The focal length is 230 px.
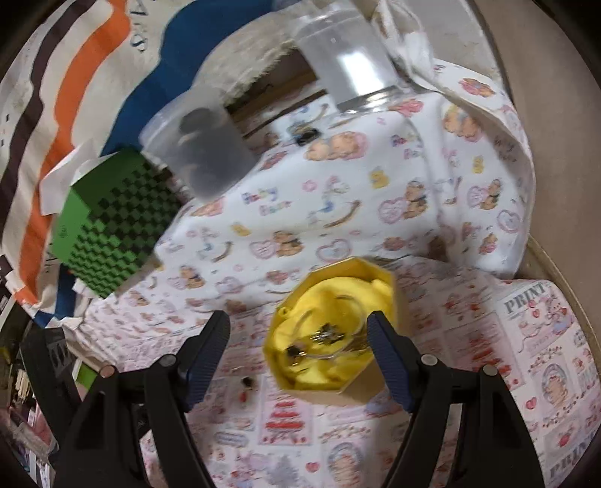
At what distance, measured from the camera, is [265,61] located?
0.509 ft

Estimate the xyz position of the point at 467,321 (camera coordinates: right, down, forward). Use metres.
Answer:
(0.140, 0.057, 0.147)

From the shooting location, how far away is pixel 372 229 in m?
0.201

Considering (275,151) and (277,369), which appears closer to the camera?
(277,369)

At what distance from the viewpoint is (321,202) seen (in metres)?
0.183

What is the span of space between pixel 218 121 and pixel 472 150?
9.09 inches

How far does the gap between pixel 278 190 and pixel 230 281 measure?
0.131 meters

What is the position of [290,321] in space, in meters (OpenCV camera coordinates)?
(-0.008, 0.064, 0.209)

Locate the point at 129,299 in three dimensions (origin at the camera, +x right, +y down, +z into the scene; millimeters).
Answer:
(-277, 76, 297)

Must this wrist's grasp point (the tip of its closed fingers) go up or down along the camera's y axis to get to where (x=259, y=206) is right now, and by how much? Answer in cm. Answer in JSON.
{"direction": "up", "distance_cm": 7.6}

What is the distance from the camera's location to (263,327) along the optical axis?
258 mm

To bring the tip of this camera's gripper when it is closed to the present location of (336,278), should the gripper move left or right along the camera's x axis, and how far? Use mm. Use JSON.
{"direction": "right", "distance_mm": 33}

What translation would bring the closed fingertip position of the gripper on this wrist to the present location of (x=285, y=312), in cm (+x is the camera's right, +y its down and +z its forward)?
(-1.4, 2.1, 9.0)

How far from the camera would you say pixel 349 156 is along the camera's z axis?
15.9cm

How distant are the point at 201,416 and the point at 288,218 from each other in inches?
9.52

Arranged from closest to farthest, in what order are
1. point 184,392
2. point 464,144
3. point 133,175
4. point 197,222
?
point 184,392
point 464,144
point 197,222
point 133,175

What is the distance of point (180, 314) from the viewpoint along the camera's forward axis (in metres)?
0.313

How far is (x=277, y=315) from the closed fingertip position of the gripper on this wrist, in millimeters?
88

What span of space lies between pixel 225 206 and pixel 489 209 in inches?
10.64

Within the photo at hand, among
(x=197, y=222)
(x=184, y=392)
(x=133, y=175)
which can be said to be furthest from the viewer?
(x=133, y=175)

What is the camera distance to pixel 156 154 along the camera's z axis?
0.180 m

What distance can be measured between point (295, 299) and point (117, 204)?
0.232m

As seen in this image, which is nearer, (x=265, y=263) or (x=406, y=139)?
(x=406, y=139)

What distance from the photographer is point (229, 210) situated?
0.640 ft

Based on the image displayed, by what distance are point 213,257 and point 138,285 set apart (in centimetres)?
14.9

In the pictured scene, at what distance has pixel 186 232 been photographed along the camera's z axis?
0.709 feet
